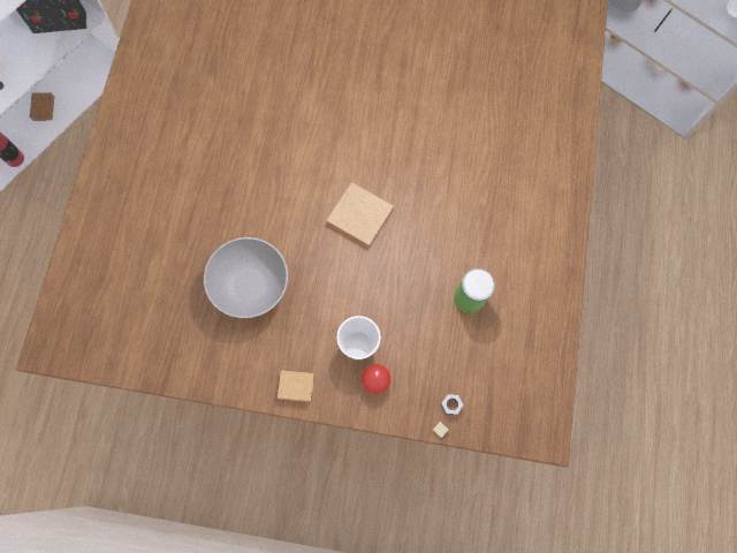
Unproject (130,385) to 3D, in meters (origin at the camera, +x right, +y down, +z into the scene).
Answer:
(-0.493, 0.226, 1.433)

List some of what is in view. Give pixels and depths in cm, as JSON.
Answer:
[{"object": "can", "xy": [473, 290], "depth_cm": 138.1}, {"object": "box", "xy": [295, 386], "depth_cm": 141.8}, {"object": "cup", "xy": [358, 338], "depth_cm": 146.8}]

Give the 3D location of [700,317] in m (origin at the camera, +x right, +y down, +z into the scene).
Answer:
(1.051, 0.129, 2.188)

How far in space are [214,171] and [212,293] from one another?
303mm

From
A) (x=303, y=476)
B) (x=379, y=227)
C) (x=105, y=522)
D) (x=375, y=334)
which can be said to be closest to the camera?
(x=375, y=334)

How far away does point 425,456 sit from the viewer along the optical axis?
2.048 meters

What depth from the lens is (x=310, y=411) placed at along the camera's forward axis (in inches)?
56.17

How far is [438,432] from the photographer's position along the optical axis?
4.628ft

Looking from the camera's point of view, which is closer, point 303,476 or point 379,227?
point 379,227

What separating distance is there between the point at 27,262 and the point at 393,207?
130.8 centimetres

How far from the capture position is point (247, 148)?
1.588 metres

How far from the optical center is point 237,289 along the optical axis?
149.1 centimetres

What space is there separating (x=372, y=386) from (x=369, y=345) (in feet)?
0.342

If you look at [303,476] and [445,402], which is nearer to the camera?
[445,402]

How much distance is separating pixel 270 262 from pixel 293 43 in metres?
0.561

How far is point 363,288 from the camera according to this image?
150.3 cm

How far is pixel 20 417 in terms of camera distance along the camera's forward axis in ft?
6.728

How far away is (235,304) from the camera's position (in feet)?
4.832
